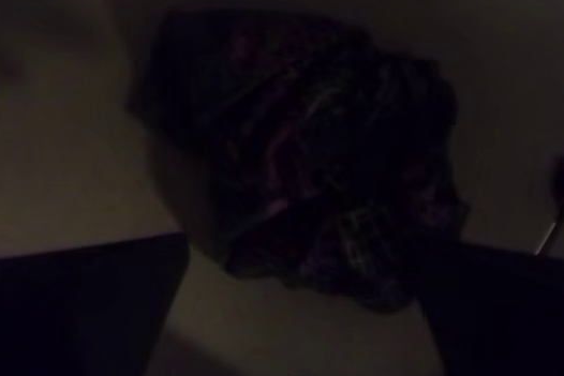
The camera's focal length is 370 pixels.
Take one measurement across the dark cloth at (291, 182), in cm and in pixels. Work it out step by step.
Actual span: about 14.0 cm
Opposite edges: (269, 274), (332, 21)
Apparent span = sqrt((332 - 269)^2 + (274 - 21)^2) = 261 px
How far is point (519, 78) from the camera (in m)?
0.285
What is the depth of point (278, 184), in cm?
17.3
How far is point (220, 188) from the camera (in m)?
0.188
